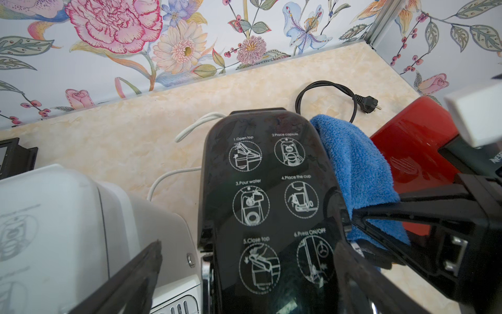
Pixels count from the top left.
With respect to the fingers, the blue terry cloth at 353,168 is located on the right.
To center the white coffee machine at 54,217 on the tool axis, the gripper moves 4 inches left and 0 inches up.
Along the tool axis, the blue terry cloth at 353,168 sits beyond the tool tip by 3 inches.
